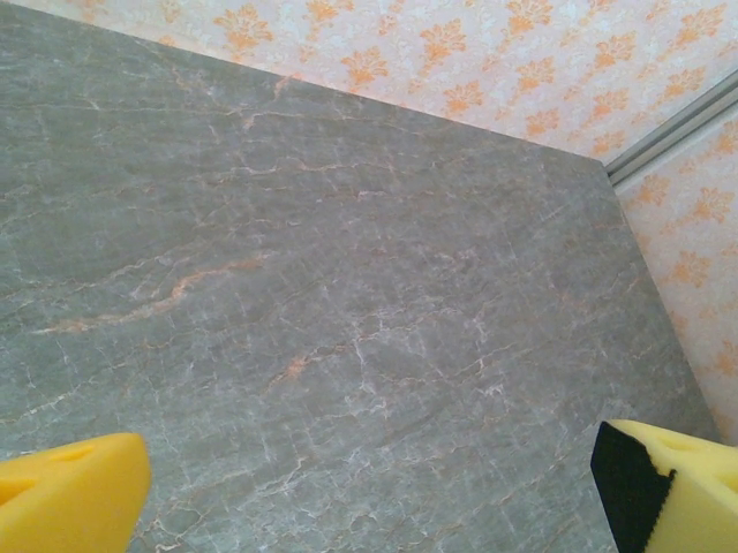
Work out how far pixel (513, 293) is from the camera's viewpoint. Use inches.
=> approximately 20.7 inches
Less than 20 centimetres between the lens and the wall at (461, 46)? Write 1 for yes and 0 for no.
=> 0
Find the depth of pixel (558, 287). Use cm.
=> approximately 56.6 centimetres
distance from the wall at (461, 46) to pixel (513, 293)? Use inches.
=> approximately 11.6 inches
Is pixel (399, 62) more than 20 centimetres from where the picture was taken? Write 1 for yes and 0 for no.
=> 1
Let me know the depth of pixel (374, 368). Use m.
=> approximately 0.407 metres
